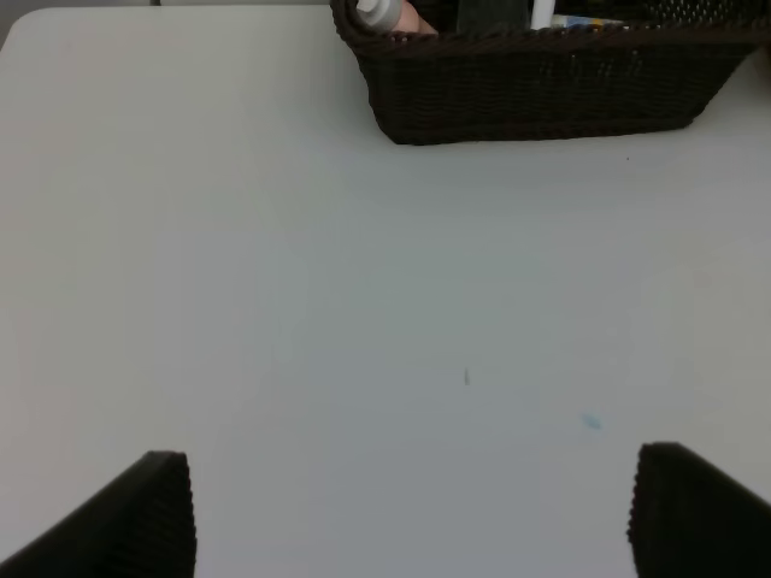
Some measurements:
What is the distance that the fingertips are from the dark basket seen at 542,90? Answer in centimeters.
38.8
